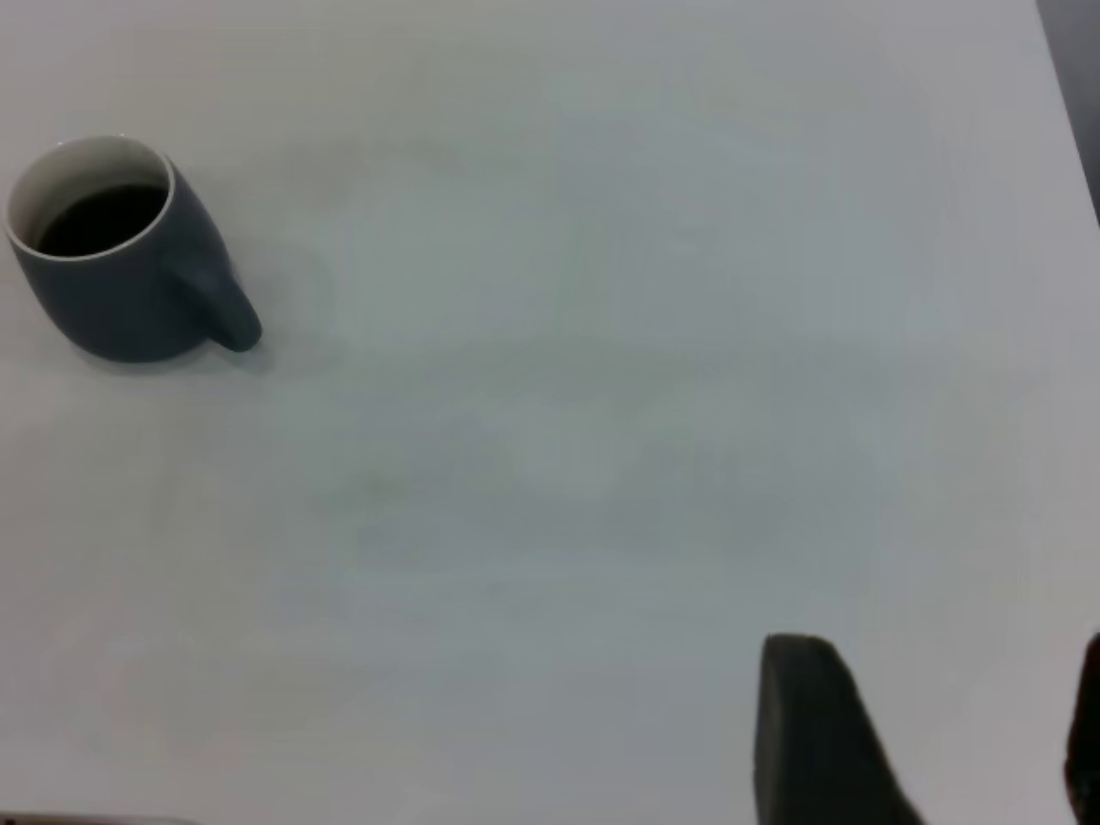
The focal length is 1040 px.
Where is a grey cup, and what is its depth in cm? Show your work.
Pixel: (119, 267)
Opposite edges: (42, 303), (210, 219)
Size in the image = √((210 − 42)² + (303 − 219)²) = 188 px
Physical size ≈ 8.9 cm
Depth = focal length × physical size ÷ size in the image = 1040 × 8.9 ÷ 188 = 49.2 cm
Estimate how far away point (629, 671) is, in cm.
47.8
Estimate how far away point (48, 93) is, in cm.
64.6
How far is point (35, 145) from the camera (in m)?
0.62
